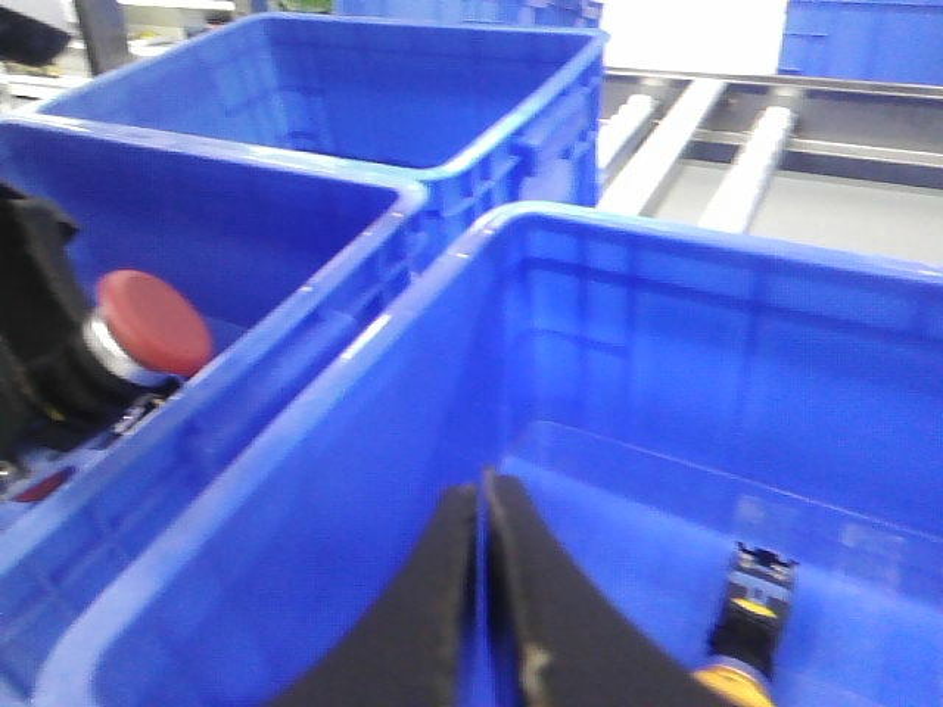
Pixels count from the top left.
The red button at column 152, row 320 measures 38 millimeters across.
